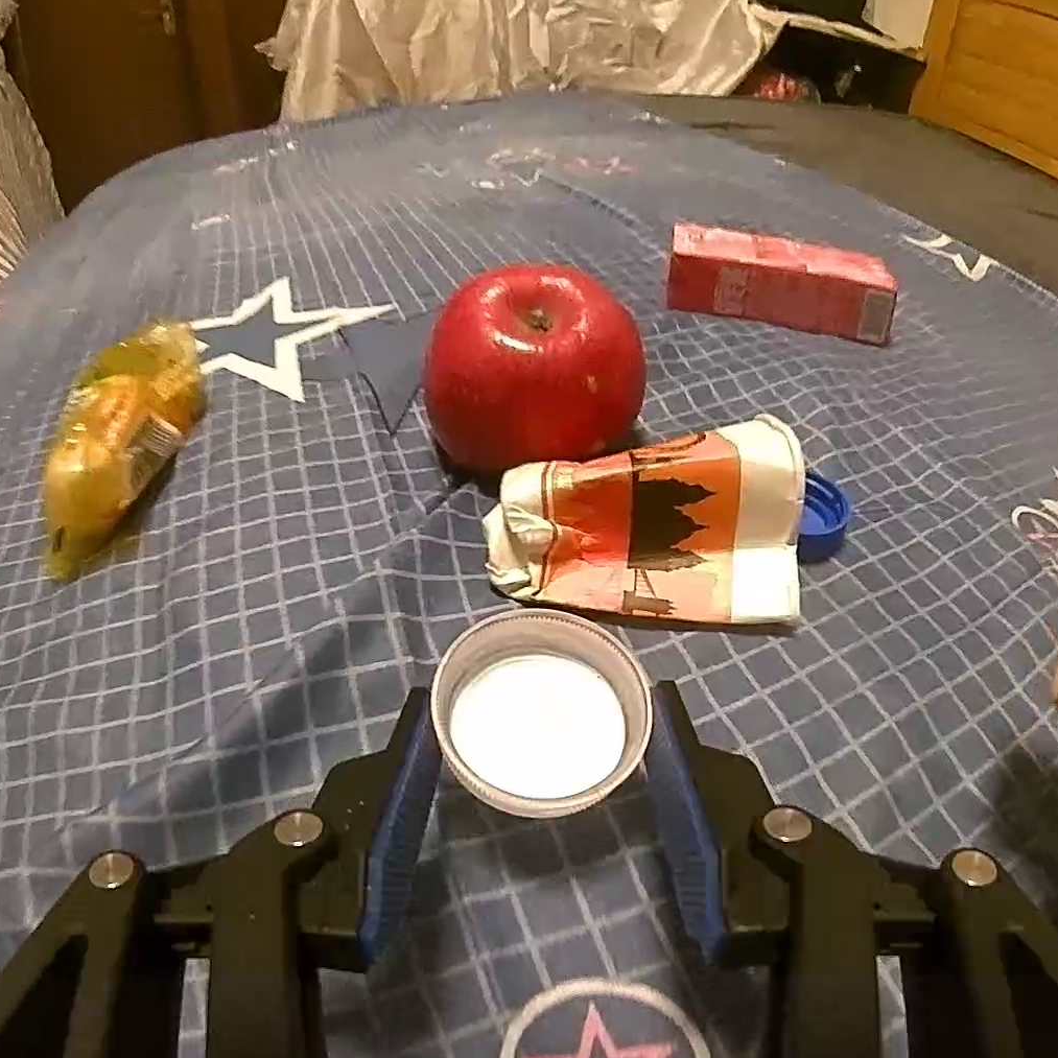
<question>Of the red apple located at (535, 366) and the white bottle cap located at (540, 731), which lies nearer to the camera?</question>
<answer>the white bottle cap</answer>
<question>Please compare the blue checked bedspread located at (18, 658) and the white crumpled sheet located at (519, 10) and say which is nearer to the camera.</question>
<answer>the blue checked bedspread</answer>
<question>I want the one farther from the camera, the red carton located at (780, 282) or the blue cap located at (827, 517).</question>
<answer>the red carton</answer>
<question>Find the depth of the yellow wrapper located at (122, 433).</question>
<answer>about 18.3 cm</answer>
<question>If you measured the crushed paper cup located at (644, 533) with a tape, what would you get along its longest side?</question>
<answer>about 8.5 cm</answer>
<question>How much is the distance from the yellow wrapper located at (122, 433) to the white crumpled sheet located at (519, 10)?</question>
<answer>about 135.5 cm</answer>
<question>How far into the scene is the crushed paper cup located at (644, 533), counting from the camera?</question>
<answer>about 16.8 cm</answer>
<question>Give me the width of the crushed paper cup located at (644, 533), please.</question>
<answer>about 4.7 cm</answer>
